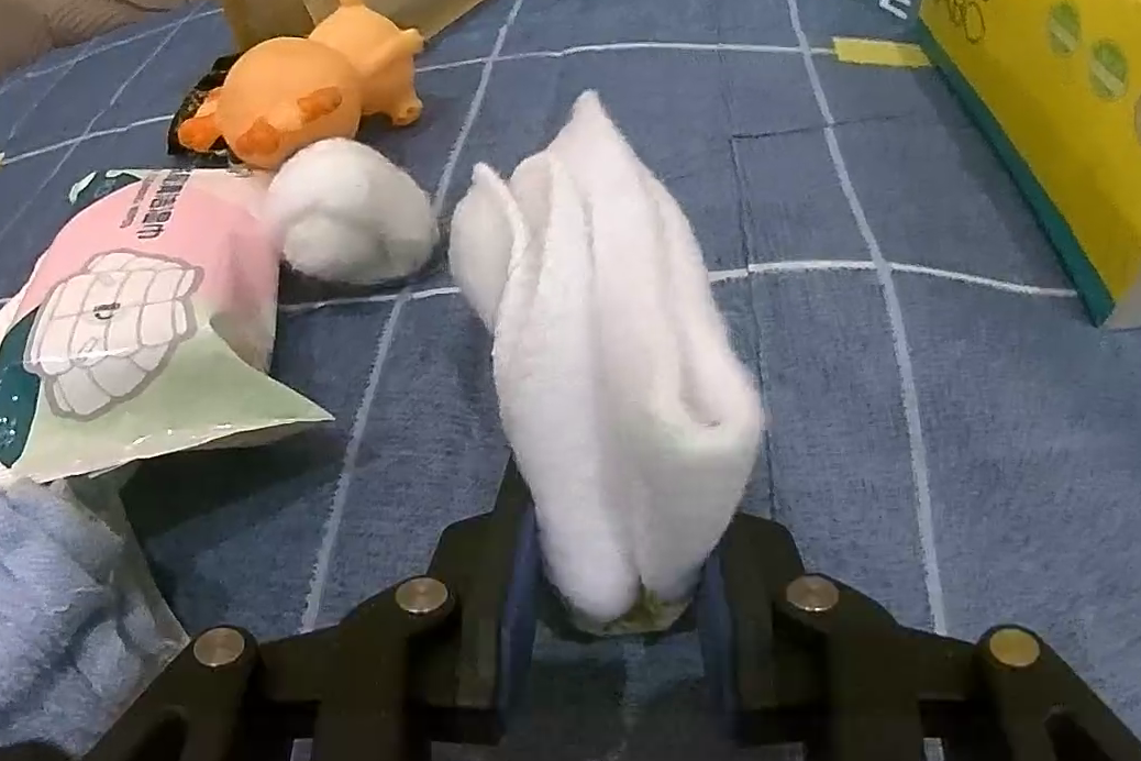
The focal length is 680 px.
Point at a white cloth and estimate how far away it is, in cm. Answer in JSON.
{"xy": [620, 350], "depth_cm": 8.6}
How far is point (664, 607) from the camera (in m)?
0.09
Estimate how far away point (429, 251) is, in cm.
17.5
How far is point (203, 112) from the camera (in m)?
0.18
